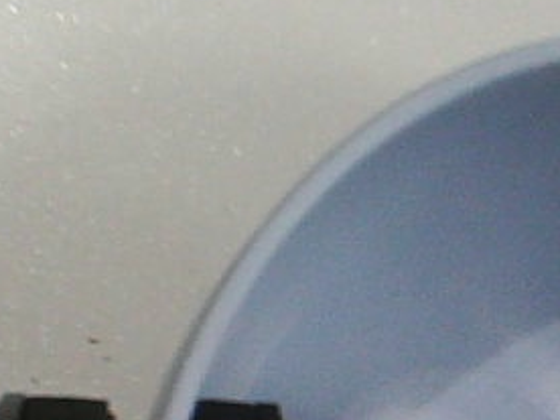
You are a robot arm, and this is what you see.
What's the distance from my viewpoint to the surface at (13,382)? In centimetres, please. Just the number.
19.5
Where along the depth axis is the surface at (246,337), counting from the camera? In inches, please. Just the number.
5.8
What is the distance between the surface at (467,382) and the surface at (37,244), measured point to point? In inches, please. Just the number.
3.5
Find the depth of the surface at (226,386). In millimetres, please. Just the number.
146
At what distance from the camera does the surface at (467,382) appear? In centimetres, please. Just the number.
17.3
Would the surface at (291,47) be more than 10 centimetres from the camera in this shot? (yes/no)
Yes.
